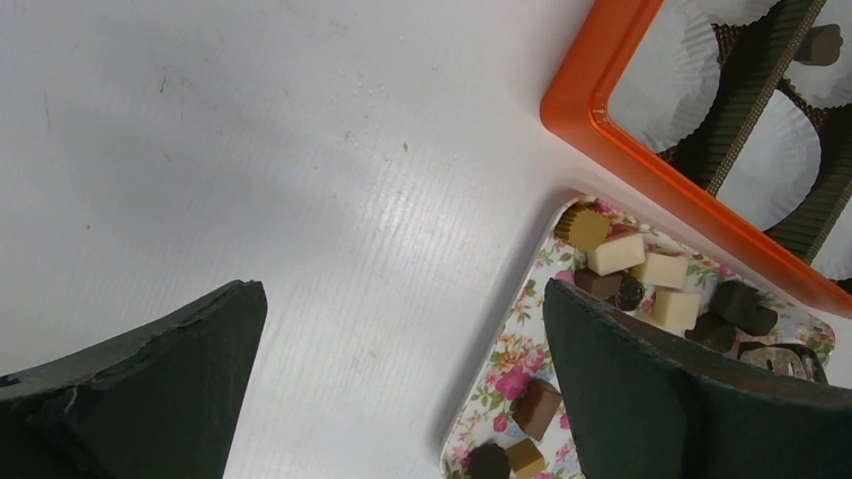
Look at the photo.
If the gripper must avoid moving toward the dark round chocolate at pixel (489, 470), should it shift left or right in the camera image? -> left
Scanning the image from right to left, would you reach the dark round chocolate at pixel (489, 470) after or before the gripper? -> before
